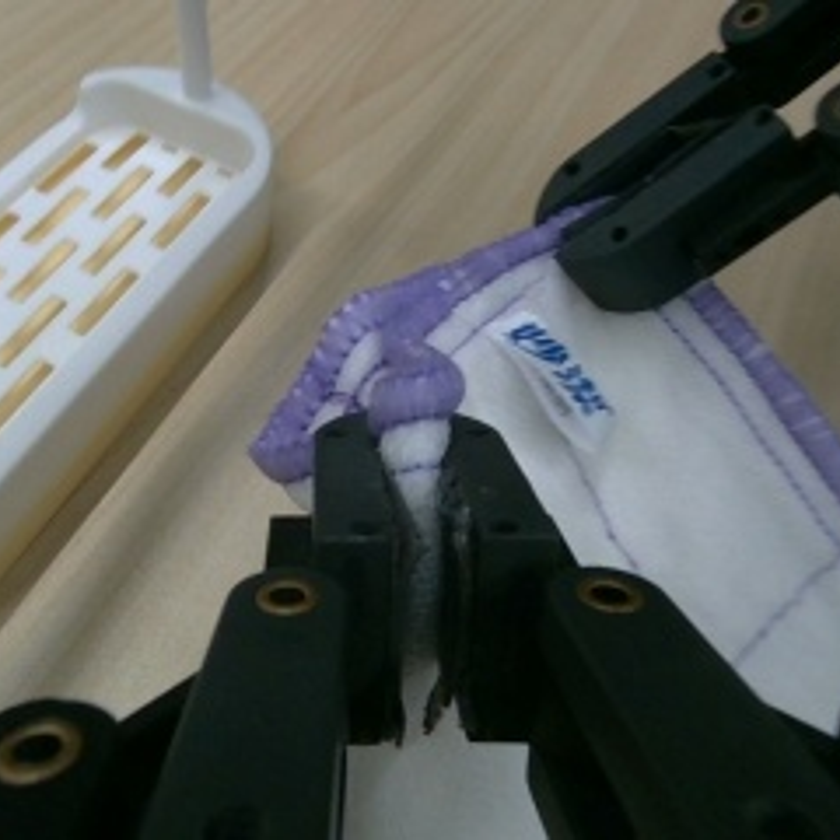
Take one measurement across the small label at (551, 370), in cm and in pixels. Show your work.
True size: about 2.3 cm
Endpoints: (513, 315), (601, 441)
Apparent size = sqrt((601 - 513)^2 + (441 - 315)^2) = 154 px
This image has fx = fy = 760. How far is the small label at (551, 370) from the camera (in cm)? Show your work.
Distance = focal length * true size / apparent size = 760 * 2.3 / 154 = 11.4 cm
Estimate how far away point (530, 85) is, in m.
0.254
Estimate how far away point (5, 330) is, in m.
0.168
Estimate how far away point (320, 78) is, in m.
0.246
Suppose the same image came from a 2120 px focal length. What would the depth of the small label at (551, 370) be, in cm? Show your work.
Distance = focal length * true size / apparent size = 2120 * 2.3 / 154 = 31.7 cm
